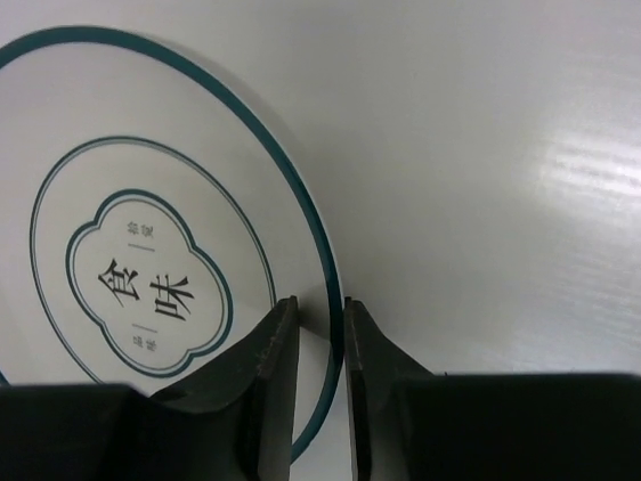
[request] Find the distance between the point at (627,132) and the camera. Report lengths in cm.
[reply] Around 11.0cm.
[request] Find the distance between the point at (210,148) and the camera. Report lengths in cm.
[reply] Around 14.9cm.
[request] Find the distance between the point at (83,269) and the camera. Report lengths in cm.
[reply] Around 18.1cm.
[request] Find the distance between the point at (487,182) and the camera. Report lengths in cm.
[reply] Around 12.5cm.
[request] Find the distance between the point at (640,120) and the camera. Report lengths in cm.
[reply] Around 10.8cm.
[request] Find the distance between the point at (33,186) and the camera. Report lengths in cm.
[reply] Around 18.0cm.
